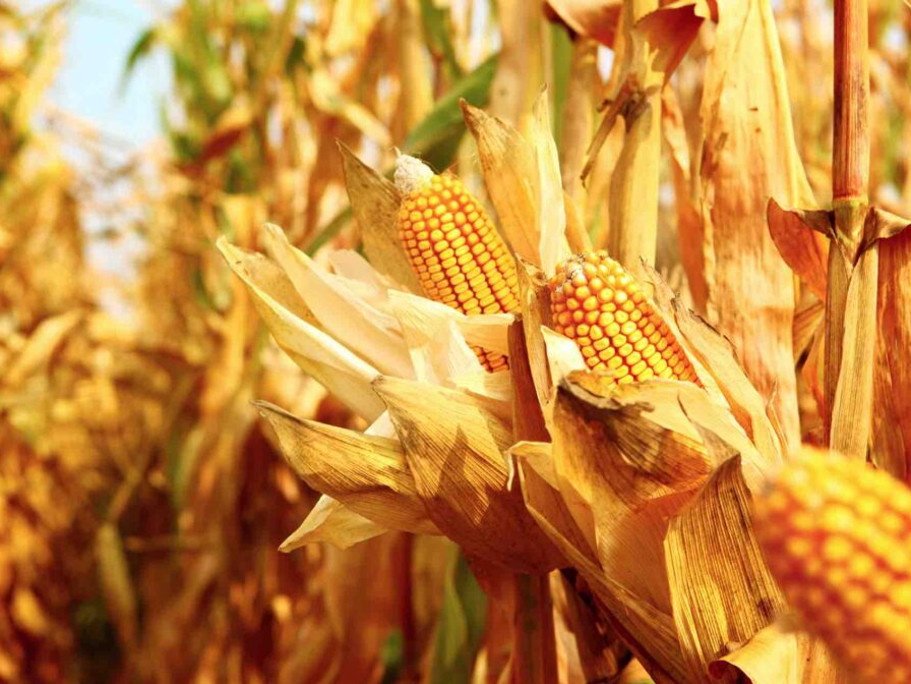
depth to the corn cob @ [456, 247] - 707 millimetres.
pixel [525, 533] distance from viewpoint - 684 millimetres.
the brown withered leaf @ [908, 343] camera range - 695 millimetres.
measured depth of pixel [686, 580] - 618 millimetres.
